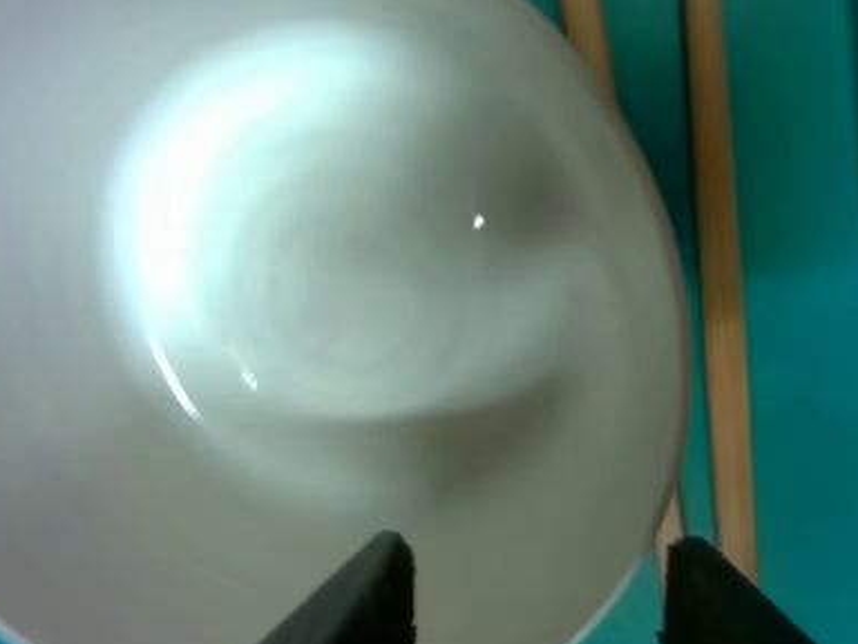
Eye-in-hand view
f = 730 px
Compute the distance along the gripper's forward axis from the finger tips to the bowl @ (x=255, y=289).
0.052 m
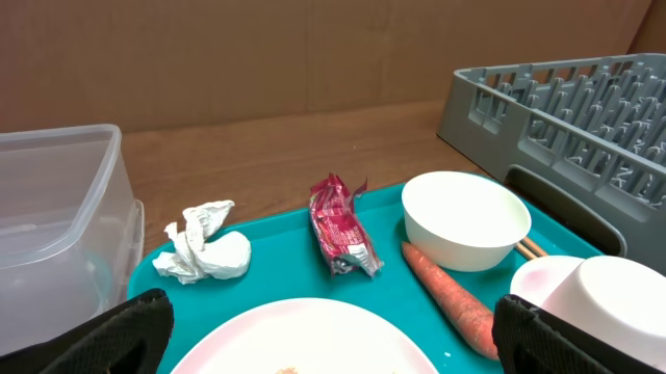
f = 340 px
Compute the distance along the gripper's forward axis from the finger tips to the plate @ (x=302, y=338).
0.104 m
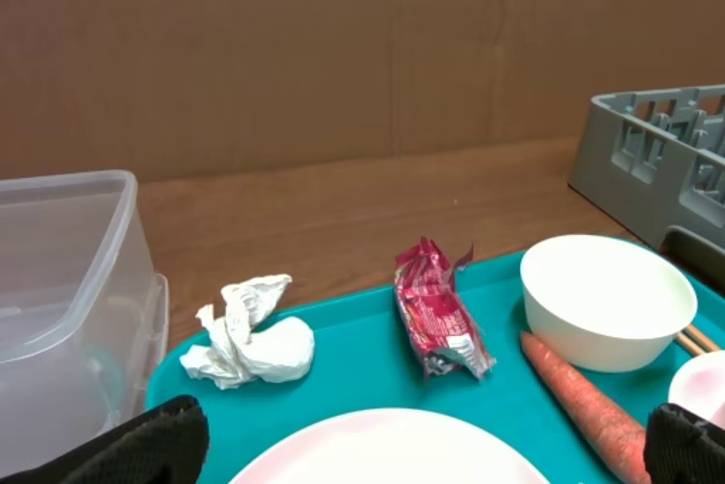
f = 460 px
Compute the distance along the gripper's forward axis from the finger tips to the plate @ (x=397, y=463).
0.104 m
